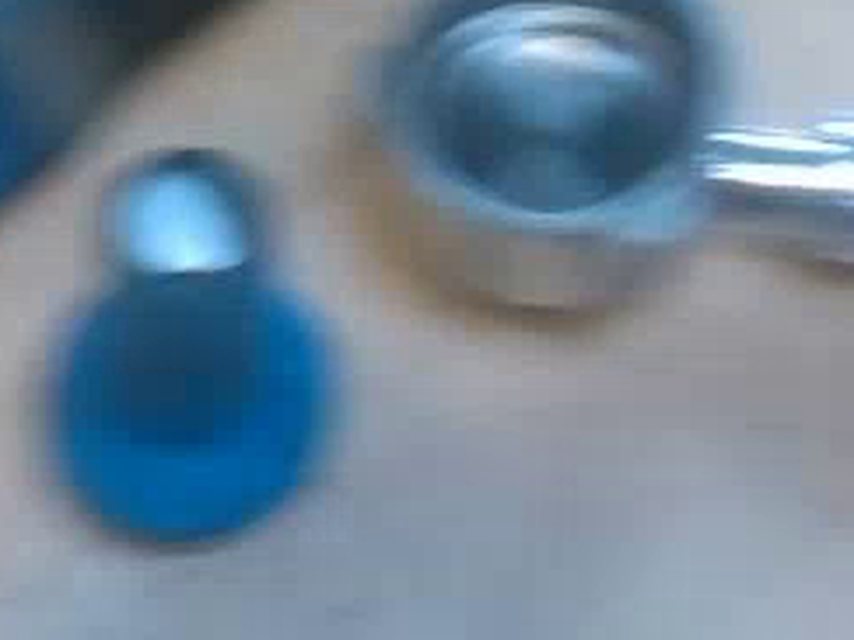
(1) In this image, which is closer: the metal holder near (x=565, y=117) or the blue tamper near (x=187, y=361)?
Solution: blue tamper
(2) Tell me if the blue tamper near (x=187, y=361) would slide into a 0.85 inches opening without touching the sides.
Solution: nope
(3) Next, the distance between the blue tamper near (x=187, y=361) and the metal holder near (x=565, y=117). (in inches) Round it. Digits only.
Solution: 4
